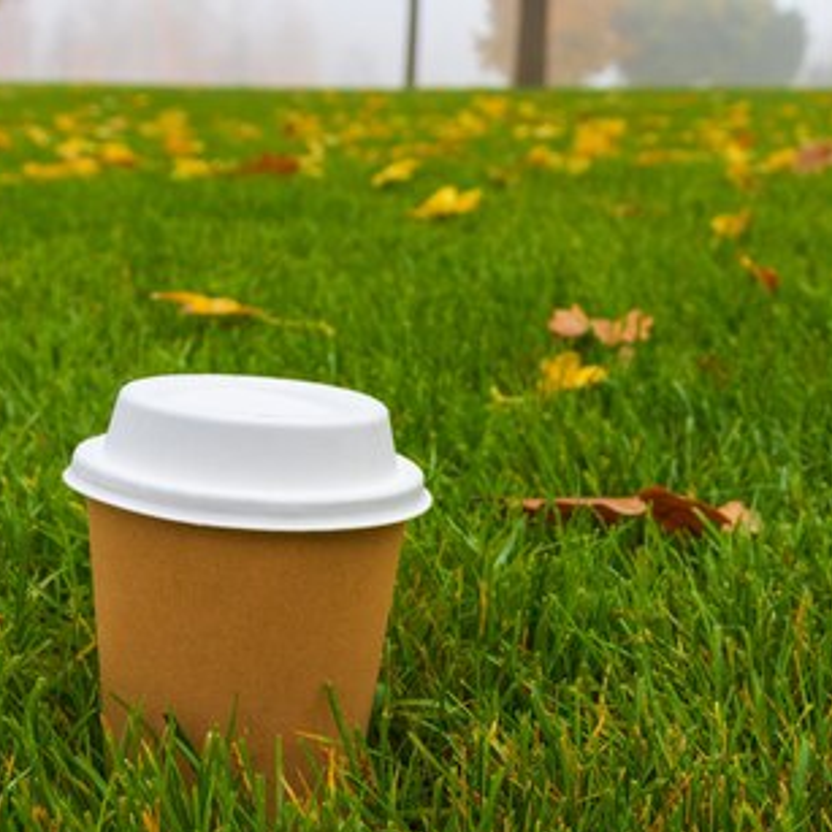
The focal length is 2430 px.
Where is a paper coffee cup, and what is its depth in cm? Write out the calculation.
Location: (245, 562)
Opposite edges: (229, 378), (288, 789)
Size in pixels = sqrt((288 - 229)**2 + (789 - 378)**2) = 415 px
True size ~ 10.5 cm
Distance from the camera = focal length * true size / size in pixels = 2430 * 10.5 / 415 = 61.5 cm
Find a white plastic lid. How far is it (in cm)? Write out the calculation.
Location: (250, 456)
Opposite edges: (79, 445), (421, 472)
Size in pixels = sqrt((421 - 79)**2 + (472 - 445)**2) = 343 px
True size ~ 8.4 cm
Distance from the camera = focal length * true size / size in pixels = 2430 * 8.4 / 343 = 59.5 cm
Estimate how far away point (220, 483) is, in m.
0.59
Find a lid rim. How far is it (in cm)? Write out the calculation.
Location: (250, 505)
Opposite edges: (66, 483), (426, 510)
Size in pixels = sqrt((426 - 66)**2 + (510 - 483)**2) = 361 px
True size ~ 8.8 cm
Distance from the camera = focal length * true size / size in pixels = 2430 * 8.8 / 361 = 59.2 cm
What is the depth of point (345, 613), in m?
0.63
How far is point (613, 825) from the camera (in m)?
0.64
